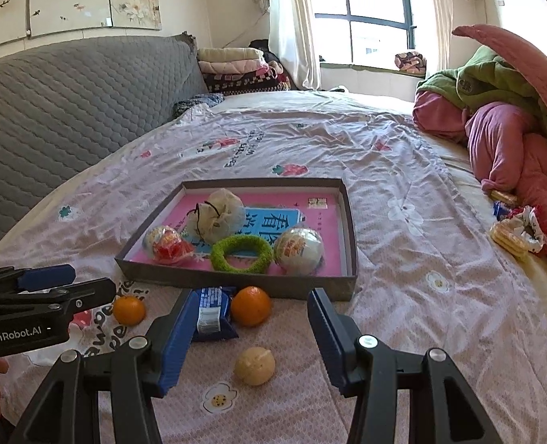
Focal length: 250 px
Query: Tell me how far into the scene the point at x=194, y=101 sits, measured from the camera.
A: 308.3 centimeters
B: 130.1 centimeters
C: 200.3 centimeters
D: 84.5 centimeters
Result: B
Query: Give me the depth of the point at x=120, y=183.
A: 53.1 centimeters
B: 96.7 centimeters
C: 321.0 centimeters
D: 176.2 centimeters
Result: A
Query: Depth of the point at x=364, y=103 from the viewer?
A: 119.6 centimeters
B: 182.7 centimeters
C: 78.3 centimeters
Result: A
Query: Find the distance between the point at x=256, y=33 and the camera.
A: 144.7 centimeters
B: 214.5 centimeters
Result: B
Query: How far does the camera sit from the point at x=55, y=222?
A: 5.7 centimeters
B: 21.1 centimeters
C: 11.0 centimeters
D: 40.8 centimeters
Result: D
